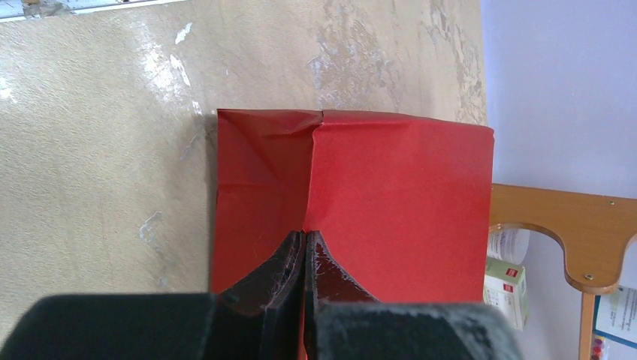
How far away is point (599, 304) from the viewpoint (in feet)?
1.221

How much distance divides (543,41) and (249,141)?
0.444 meters

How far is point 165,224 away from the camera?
183 mm

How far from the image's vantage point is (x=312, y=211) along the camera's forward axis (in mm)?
154

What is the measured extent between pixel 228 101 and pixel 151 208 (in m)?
0.078

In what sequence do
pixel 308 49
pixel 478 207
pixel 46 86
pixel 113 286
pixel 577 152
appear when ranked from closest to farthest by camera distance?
pixel 46 86
pixel 113 286
pixel 308 49
pixel 478 207
pixel 577 152

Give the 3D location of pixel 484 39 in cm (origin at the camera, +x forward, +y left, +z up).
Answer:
(45.2, -22.7, 20.3)

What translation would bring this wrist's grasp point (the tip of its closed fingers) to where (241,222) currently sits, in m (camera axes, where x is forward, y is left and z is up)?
(0.034, 0.039, 0.002)

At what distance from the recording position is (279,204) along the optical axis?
164 millimetres

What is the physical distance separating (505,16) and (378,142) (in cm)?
39.7

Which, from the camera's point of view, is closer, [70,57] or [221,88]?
[70,57]

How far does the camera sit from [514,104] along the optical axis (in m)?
0.474

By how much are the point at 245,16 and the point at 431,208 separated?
0.176 m

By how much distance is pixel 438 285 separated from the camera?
0.242 metres

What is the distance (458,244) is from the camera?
255mm

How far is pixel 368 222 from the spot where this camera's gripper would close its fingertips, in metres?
0.047

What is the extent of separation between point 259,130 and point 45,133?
95 mm

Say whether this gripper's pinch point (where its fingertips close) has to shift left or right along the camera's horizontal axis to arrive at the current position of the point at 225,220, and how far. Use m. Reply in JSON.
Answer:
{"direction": "left", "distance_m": 0.050}

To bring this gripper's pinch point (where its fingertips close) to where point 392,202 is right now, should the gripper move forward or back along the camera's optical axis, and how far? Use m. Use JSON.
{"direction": "forward", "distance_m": 0.045}

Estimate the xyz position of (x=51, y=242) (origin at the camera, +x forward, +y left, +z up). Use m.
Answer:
(0.149, 0.126, -0.028)

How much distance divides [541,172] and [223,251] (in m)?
0.494

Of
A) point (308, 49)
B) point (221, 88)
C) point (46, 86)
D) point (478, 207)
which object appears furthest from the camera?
point (478, 207)

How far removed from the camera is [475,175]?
261 millimetres

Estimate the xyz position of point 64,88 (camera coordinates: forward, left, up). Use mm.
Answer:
(146, 118, 43)

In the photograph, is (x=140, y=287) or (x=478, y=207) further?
(x=478, y=207)

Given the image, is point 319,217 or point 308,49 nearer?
point 319,217

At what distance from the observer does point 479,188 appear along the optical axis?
0.269 meters
